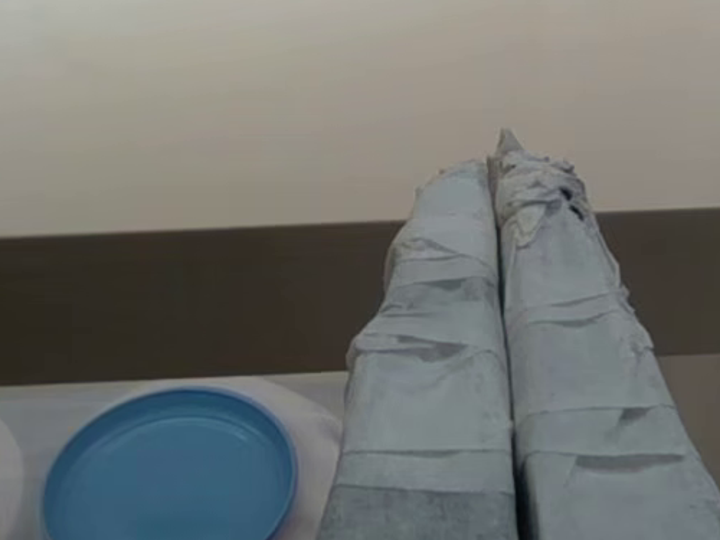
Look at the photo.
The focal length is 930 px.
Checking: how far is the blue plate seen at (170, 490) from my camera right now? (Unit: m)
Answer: It's roughly 0.751 m from the lens.
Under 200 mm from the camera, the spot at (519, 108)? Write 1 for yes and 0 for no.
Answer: 0
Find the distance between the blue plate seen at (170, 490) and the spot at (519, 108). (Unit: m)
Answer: It's about 0.471 m.
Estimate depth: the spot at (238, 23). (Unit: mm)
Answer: It's 476 mm away.
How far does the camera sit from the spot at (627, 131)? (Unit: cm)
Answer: It's roughly 39.8 cm from the lens.
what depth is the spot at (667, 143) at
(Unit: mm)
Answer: About 389 mm from the camera.
